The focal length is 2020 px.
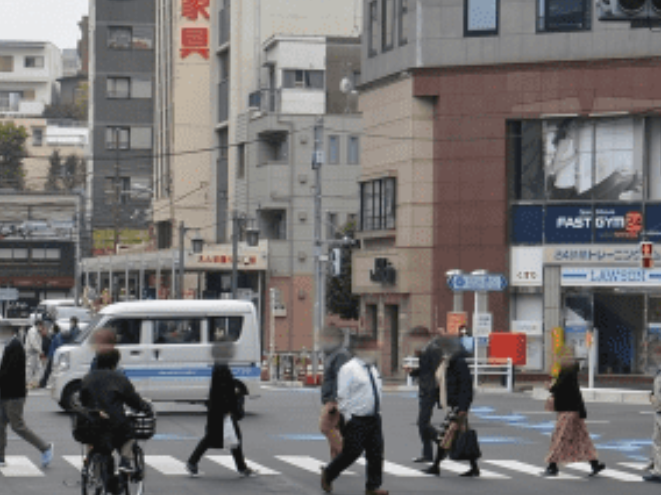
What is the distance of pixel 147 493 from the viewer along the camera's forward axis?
2294 centimetres

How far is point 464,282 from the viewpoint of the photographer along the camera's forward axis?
5696 centimetres

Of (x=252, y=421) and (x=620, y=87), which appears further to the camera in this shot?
(x=620, y=87)

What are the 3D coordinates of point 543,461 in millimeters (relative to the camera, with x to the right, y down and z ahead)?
(3130, 3144, 29847)

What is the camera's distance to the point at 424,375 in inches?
1085

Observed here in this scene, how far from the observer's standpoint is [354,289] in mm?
70228

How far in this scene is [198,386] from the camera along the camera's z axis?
3905 centimetres

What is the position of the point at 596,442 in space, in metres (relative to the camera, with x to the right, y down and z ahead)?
(4.48, 3.29, 34.15)

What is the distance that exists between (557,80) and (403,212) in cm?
738

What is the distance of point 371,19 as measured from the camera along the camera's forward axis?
2669 inches

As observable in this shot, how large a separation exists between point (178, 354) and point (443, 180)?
24.4 meters

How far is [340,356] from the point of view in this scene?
23630mm

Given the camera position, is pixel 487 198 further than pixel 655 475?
Yes

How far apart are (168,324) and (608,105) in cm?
2304

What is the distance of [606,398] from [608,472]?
2254cm

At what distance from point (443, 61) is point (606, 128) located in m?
5.83

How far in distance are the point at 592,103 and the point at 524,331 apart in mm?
7132

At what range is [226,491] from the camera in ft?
76.3

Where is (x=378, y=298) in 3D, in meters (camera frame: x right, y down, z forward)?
(1.61, 1.72, 68.16)

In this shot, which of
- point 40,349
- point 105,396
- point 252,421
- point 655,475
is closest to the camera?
point 105,396

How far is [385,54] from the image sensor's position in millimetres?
65849

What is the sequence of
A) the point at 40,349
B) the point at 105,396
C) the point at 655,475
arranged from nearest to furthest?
the point at 105,396, the point at 655,475, the point at 40,349

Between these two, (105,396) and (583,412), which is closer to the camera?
(105,396)
